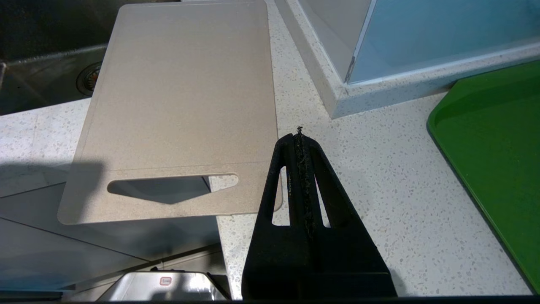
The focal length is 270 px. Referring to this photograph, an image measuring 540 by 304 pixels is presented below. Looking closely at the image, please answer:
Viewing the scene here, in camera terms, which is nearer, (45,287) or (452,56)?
(452,56)

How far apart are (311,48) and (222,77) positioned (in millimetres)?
122

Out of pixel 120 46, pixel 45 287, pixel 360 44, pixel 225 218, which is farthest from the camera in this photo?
pixel 45 287

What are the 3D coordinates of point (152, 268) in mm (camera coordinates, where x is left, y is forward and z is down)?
(415, 936, 401)

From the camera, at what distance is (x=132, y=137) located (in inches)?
13.02

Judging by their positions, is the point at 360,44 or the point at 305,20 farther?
the point at 305,20

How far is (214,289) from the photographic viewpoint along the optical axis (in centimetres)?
82.1

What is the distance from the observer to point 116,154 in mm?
321

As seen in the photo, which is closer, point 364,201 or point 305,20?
point 364,201

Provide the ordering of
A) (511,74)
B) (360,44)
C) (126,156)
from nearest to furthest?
(360,44)
(126,156)
(511,74)

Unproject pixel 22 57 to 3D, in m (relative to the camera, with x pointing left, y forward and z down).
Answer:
(0.631, 0.682, -0.242)

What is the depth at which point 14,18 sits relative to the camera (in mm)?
610

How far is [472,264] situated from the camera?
0.871 ft

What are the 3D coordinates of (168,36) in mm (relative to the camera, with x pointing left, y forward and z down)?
(155, 406, -175)

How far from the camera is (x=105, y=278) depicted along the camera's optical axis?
0.981m

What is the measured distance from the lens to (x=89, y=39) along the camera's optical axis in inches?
27.08

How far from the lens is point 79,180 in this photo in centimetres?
30.9

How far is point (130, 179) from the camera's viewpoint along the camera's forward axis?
0.309 metres

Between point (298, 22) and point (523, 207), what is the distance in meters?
0.337

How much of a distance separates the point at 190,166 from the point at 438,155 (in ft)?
0.956

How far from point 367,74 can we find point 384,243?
0.185m

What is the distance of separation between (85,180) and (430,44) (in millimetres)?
416

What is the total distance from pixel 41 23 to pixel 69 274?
27.62 inches
